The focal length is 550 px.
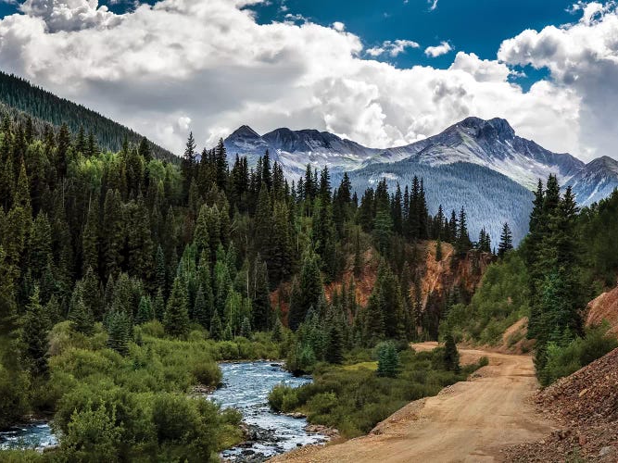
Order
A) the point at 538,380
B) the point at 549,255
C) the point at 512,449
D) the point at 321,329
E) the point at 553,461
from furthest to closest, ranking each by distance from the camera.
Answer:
the point at 321,329 → the point at 549,255 → the point at 538,380 → the point at 512,449 → the point at 553,461

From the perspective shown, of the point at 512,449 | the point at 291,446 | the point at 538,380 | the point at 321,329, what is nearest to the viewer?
the point at 512,449

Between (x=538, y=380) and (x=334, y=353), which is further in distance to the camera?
(x=334, y=353)

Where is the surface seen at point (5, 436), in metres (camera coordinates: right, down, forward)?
(-17.81, 12.03, 32.10)

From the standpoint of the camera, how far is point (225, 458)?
26390 millimetres

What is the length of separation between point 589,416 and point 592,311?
29.5 m

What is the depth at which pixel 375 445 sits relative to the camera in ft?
77.1

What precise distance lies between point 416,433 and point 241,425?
13.0 meters

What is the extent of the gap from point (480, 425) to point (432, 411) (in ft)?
14.7

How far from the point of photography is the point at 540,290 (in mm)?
58683

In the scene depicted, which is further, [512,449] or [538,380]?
[538,380]

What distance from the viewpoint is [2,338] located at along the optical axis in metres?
46.5

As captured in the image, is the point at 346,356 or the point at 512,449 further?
the point at 346,356

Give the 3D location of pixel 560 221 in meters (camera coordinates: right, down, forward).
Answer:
(22.65, -0.88, 50.52)

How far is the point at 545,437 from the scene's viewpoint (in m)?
20.8

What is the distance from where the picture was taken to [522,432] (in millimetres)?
23082

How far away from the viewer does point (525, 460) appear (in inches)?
703

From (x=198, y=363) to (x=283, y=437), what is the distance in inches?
1198

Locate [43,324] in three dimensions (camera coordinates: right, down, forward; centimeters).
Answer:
(-1958, 685, 4038)

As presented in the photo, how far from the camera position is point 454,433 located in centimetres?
2401

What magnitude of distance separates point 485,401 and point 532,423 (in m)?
7.09

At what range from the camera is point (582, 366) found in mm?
32846

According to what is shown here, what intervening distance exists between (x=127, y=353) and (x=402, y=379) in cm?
2904
